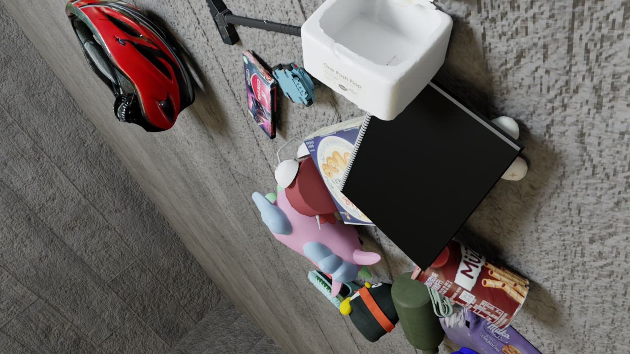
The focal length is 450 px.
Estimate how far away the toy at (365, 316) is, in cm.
86.1
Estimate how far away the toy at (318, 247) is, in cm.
75.0
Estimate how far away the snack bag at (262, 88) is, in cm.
71.5
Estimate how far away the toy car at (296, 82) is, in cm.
60.8
